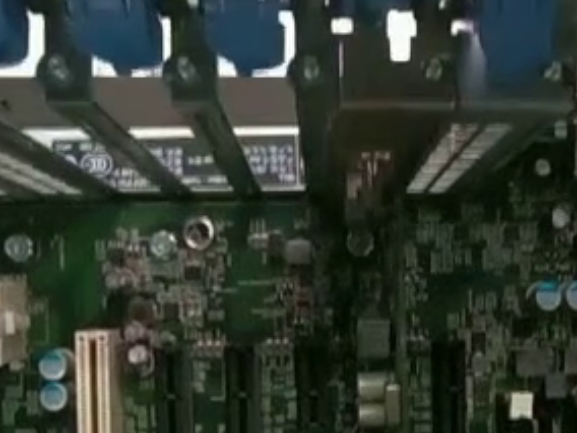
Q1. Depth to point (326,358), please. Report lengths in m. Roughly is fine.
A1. About 0.24 meters

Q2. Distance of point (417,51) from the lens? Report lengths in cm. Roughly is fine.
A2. About 14 centimeters

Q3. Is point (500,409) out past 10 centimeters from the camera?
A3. Yes

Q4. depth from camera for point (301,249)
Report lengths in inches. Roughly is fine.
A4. About 10 inches

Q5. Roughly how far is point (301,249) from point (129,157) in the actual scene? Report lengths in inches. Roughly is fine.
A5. About 3 inches

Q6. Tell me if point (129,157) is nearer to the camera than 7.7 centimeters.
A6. No

